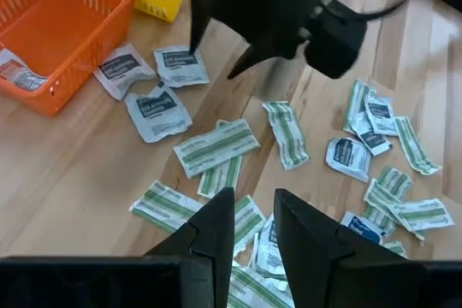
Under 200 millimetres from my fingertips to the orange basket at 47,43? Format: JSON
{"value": false}
